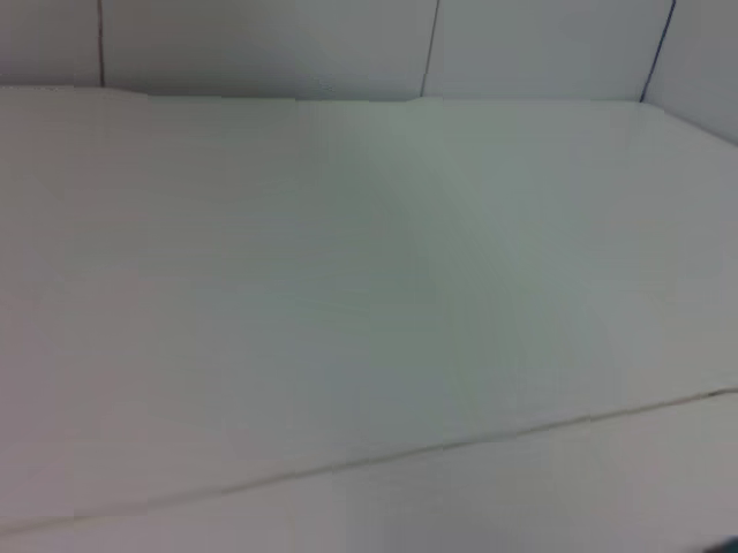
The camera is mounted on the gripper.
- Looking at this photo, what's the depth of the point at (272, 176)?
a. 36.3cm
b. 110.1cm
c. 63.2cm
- c
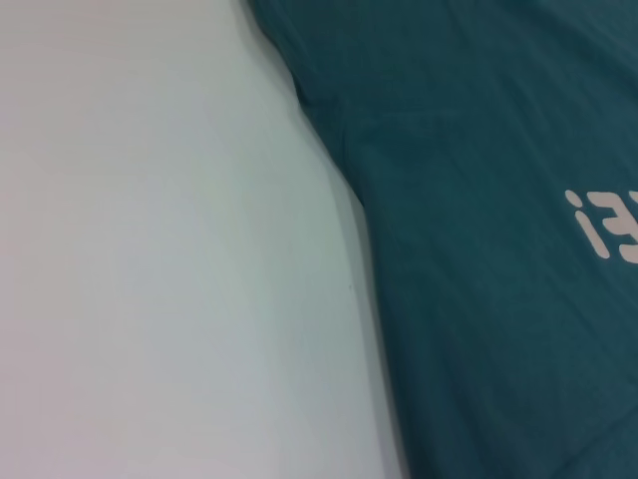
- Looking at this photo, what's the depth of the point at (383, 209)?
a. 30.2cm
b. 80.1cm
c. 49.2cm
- a
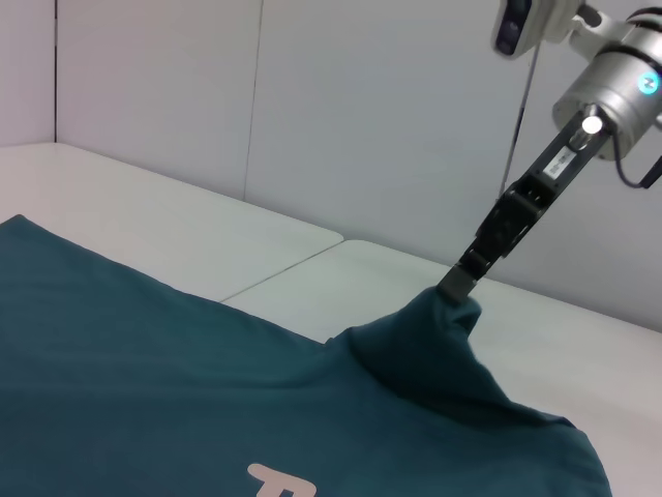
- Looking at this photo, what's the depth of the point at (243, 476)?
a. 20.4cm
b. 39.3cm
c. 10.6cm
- b
